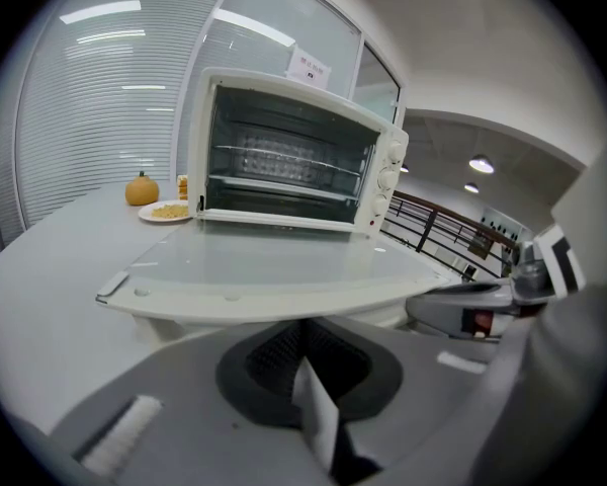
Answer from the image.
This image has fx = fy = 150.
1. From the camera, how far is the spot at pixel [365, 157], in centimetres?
The estimated depth of the spot at pixel [365, 157] from the camera is 30.0 cm.
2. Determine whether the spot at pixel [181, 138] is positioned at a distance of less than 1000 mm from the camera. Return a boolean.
true
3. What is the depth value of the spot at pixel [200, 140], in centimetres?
The spot at pixel [200, 140] has a depth from the camera of 17.7 cm.
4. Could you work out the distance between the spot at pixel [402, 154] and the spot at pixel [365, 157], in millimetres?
The 3D distance between the spot at pixel [402, 154] and the spot at pixel [365, 157] comes to 79 mm.
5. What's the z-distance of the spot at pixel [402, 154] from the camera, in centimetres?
The z-distance from the camera to the spot at pixel [402, 154] is 26.3 cm.
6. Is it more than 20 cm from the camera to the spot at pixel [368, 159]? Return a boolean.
true
